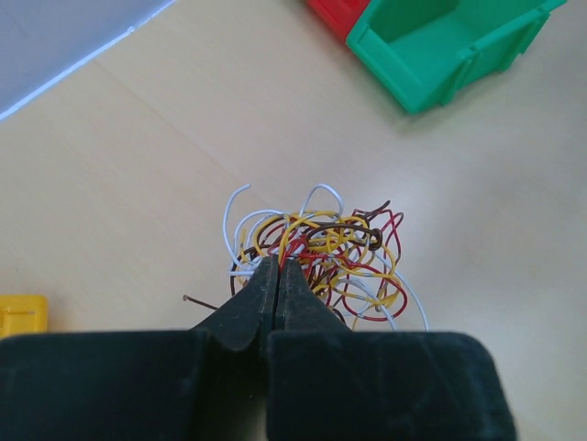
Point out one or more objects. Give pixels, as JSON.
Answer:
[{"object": "cables", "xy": [330, 246]}]

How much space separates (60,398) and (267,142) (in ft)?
1.218

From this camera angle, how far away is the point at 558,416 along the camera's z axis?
287mm

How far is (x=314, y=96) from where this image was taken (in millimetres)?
408

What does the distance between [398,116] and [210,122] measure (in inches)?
8.21

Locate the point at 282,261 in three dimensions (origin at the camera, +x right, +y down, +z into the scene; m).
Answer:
(-0.005, 0.014, 0.138)

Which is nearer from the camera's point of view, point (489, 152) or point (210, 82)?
point (489, 152)

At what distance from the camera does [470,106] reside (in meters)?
0.400

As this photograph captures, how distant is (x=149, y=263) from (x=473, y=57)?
35.9cm

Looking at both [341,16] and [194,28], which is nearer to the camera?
[341,16]

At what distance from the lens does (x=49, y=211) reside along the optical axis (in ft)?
1.183

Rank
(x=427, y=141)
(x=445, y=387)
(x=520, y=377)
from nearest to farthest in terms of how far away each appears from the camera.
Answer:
(x=445, y=387) < (x=520, y=377) < (x=427, y=141)

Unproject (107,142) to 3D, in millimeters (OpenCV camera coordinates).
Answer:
(-206, -91, 390)

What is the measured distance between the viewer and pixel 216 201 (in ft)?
1.188

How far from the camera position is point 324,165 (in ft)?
1.230

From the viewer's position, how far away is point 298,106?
40.4 cm

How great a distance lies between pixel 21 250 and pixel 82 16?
0.276 metres

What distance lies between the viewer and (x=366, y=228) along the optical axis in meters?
0.188
